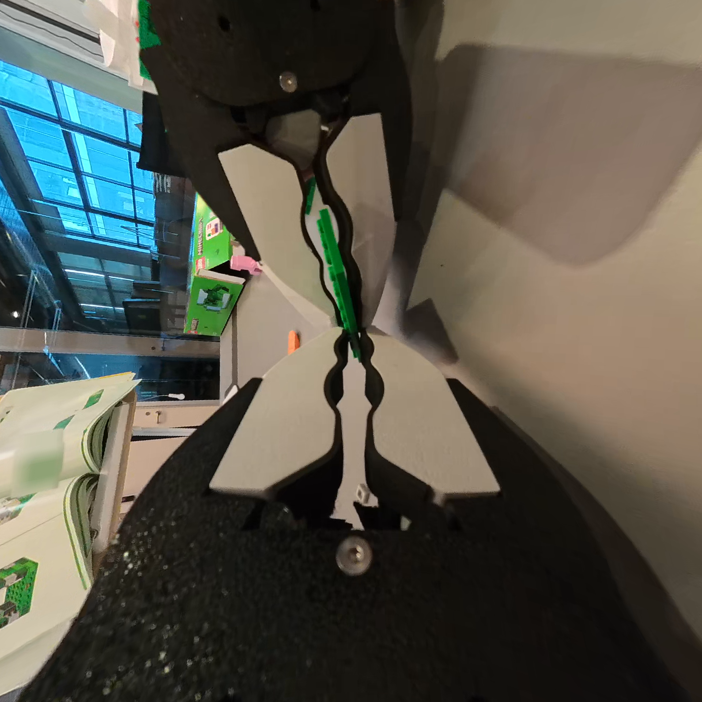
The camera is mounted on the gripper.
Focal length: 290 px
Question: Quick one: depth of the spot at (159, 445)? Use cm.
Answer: approx. 332.3 cm

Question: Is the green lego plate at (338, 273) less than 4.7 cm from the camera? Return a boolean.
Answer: false

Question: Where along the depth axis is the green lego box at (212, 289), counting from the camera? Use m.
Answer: approx. 0.488 m

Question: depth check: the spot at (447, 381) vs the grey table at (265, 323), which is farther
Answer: the grey table at (265, 323)

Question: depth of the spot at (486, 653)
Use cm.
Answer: approx. 4.0 cm

